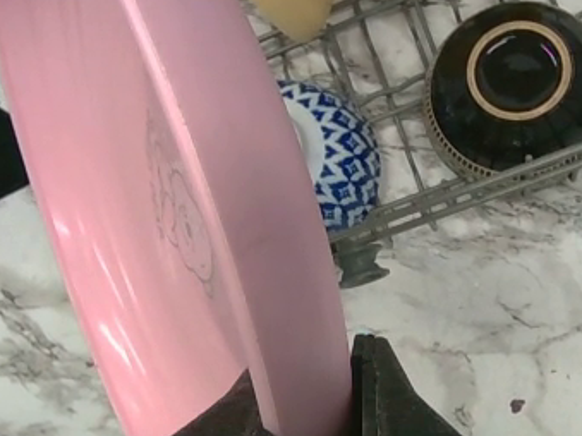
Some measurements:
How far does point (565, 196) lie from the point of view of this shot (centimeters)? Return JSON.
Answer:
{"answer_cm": 39.7}
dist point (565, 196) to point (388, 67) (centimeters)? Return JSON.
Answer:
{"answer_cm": 14.2}
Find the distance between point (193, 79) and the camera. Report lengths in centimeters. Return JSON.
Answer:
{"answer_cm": 8.9}
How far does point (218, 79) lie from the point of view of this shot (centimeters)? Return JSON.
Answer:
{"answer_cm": 9.2}
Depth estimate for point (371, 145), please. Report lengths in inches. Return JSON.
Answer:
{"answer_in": 16.5}
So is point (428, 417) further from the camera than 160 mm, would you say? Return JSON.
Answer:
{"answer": false}
